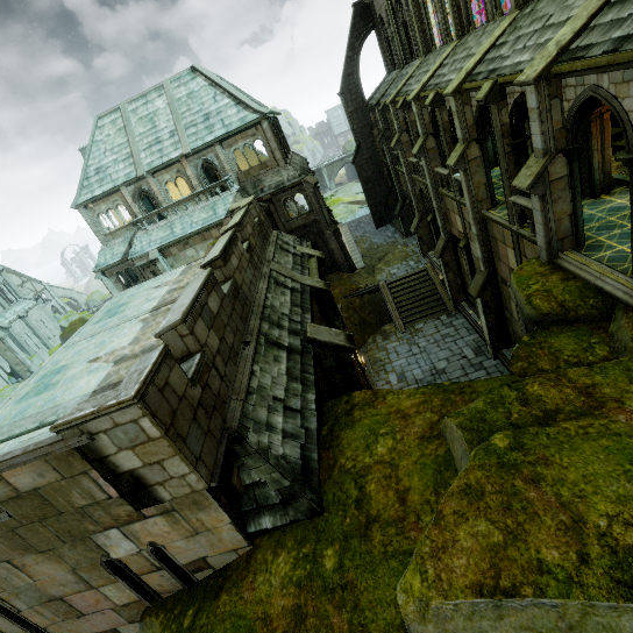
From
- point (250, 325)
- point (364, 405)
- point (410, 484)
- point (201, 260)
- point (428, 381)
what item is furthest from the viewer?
point (428, 381)

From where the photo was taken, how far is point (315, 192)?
30670mm

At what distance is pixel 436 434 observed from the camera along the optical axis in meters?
6.53

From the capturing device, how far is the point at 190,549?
259 inches

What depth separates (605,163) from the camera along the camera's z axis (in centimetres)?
1365

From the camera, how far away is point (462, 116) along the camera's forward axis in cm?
1553

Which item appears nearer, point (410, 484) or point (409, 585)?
point (409, 585)

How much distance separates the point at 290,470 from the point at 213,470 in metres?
1.40

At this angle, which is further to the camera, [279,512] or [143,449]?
[279,512]

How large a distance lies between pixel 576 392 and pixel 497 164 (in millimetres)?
21006

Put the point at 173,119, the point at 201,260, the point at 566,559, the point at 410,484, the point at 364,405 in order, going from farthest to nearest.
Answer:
1. the point at 173,119
2. the point at 201,260
3. the point at 364,405
4. the point at 410,484
5. the point at 566,559

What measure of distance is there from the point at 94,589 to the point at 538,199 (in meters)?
14.8

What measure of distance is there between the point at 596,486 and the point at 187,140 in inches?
1335

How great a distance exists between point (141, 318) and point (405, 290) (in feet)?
67.3

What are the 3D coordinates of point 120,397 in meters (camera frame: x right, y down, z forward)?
(-2.72, 1.11, 5.14)

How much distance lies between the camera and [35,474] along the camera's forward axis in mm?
5562

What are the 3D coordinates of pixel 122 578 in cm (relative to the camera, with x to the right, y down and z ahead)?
(-357, 481, 693)

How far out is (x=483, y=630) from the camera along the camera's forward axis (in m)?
3.57

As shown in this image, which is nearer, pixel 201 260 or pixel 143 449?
pixel 143 449

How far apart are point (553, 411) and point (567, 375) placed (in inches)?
32.8

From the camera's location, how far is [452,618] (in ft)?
12.0

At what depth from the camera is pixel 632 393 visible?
469cm

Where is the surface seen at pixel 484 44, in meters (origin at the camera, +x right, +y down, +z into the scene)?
(6.77, -11.00, 14.85)
